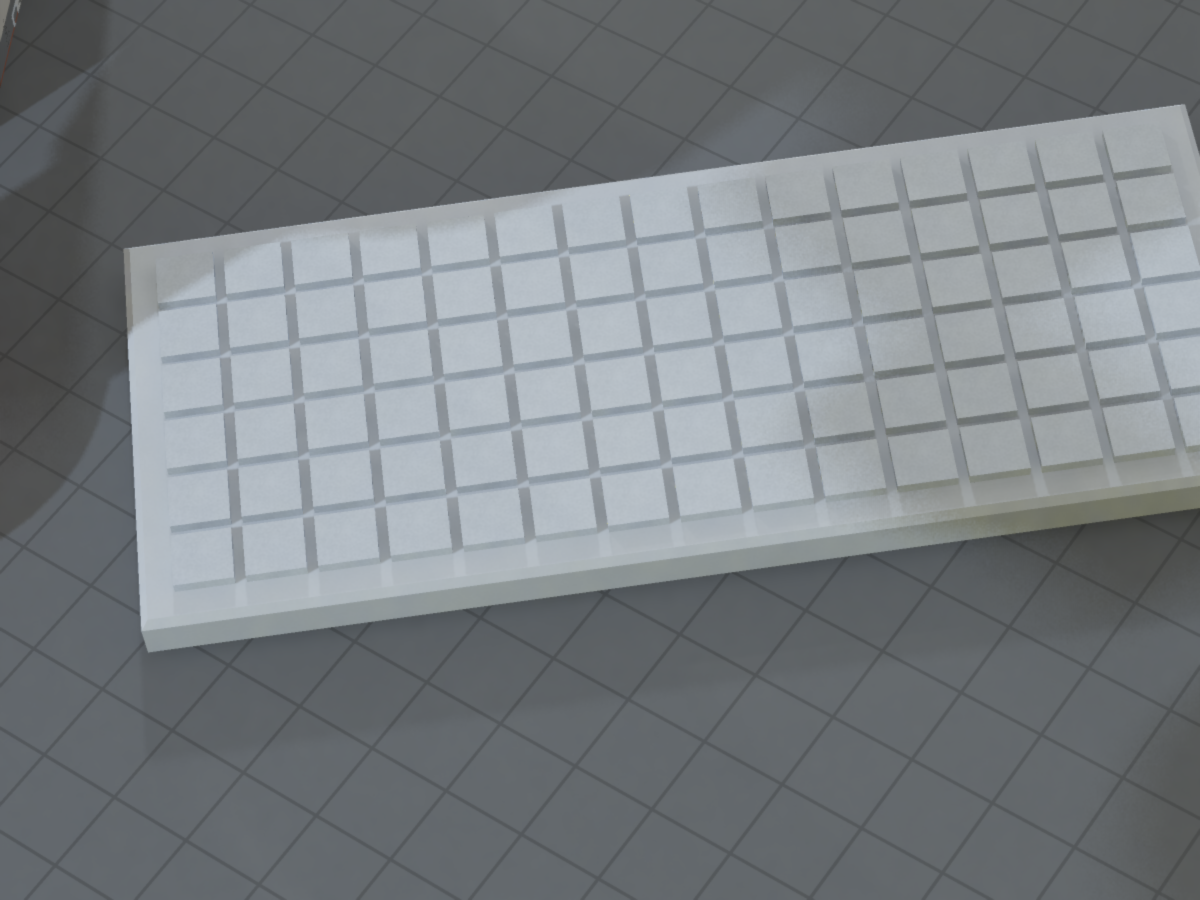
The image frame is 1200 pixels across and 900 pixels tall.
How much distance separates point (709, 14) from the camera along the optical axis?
106.2 cm

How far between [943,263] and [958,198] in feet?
0.08

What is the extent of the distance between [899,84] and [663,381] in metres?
0.14

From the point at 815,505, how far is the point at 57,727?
0.672ft

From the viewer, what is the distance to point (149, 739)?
92.6 centimetres

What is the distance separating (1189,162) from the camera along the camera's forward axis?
997 mm

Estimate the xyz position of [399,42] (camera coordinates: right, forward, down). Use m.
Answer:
(-0.059, 1.065, -0.121)

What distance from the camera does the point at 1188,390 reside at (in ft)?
3.11

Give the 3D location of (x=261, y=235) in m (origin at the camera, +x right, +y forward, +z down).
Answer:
(-0.095, 1.006, -0.060)

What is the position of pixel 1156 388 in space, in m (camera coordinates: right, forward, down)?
(0.147, 0.948, -0.016)

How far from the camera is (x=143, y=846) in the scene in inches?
35.72

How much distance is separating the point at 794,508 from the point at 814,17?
187 mm

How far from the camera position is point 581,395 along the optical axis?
0.96m

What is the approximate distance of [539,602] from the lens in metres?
0.94

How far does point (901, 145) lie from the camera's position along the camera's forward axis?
100.8 cm

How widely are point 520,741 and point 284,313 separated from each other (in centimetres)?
14.6

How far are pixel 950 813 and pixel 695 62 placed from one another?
0.26 meters

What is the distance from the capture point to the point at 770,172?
1006mm
